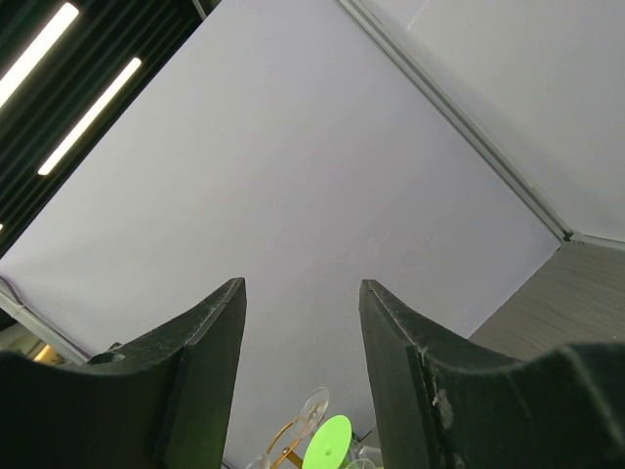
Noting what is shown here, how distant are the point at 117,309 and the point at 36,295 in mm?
190

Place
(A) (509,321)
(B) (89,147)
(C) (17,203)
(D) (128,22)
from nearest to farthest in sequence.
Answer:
(A) (509,321), (D) (128,22), (C) (17,203), (B) (89,147)

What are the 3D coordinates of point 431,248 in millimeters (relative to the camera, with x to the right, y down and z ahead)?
(299, 23, 924)

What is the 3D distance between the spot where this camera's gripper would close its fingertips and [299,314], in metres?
0.803

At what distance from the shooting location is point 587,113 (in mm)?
565

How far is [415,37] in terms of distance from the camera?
761mm

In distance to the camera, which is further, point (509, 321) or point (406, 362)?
point (509, 321)

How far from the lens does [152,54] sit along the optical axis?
304.3 cm

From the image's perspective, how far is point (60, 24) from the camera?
2.054 metres

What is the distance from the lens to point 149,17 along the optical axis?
267.9 cm

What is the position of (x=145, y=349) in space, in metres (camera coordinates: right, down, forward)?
(-0.034, 0.023, 0.079)

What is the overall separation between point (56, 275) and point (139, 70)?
8.847 feet

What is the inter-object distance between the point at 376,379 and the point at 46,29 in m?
2.610

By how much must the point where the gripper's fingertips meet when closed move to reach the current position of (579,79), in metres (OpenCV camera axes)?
(0.380, -0.239, 0.377)

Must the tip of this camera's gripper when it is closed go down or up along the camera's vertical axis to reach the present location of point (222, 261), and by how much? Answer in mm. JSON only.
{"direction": "down", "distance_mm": 35}

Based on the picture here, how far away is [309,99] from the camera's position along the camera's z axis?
86.3 centimetres

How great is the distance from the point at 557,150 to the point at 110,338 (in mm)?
1042

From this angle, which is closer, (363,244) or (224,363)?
(224,363)

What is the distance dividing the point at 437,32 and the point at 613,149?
350 mm

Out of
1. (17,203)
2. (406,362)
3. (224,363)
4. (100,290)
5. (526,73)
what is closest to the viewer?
(406,362)

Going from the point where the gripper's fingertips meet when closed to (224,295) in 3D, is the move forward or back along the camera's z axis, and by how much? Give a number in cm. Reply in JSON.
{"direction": "back", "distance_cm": 2.9}

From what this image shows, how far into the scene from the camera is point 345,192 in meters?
0.898

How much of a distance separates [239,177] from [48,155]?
266.0 cm

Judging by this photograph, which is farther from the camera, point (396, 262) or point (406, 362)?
point (396, 262)

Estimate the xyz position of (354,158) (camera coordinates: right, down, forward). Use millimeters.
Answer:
(108, -185, 887)

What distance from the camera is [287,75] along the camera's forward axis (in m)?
0.854

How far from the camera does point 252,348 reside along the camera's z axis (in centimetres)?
94.2
